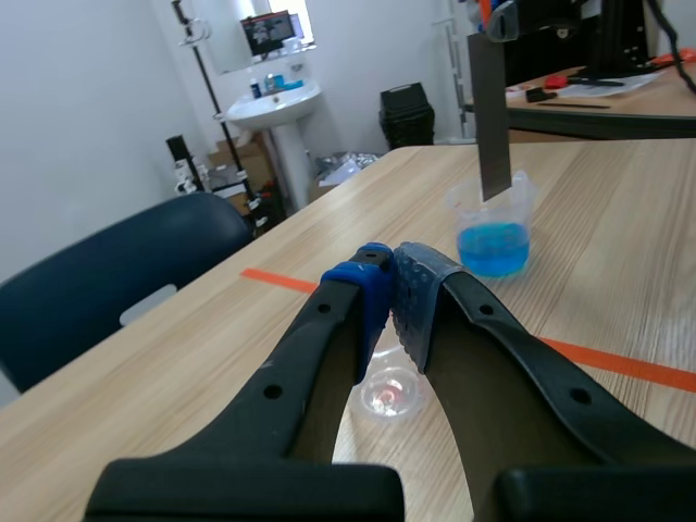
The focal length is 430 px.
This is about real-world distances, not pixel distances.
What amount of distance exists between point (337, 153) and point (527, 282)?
2.50 m

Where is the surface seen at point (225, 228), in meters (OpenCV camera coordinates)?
(-0.238, -0.075, 0.807)

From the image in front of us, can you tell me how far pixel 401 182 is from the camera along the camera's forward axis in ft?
2.60

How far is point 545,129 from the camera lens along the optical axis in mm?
961

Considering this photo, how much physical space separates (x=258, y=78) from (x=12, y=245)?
1.63m

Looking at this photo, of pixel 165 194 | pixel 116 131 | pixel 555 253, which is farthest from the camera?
pixel 165 194

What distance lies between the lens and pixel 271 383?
7.0 centimetres

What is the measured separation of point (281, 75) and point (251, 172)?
0.61m

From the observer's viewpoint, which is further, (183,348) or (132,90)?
(132,90)

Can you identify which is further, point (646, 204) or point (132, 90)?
point (132, 90)

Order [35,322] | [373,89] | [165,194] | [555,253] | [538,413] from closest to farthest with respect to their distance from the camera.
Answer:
[538,413] → [555,253] → [35,322] → [165,194] → [373,89]

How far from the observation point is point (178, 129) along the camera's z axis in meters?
2.38

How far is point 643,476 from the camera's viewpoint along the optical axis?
4.5 cm

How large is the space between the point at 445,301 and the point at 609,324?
1.122 ft

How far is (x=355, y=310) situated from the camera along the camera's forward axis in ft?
0.31

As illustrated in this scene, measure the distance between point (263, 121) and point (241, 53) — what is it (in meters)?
0.74

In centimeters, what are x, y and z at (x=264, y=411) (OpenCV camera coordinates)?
(-1.3, 2.2, 6.4)

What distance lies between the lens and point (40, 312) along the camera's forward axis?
611mm

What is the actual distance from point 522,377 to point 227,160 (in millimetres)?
2731

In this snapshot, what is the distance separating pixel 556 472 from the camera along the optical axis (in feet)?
0.15

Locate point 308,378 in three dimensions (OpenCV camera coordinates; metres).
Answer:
(-0.007, 0.018, 0.071)

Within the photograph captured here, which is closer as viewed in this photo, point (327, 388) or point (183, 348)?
point (327, 388)

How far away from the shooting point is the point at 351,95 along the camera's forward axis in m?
2.61
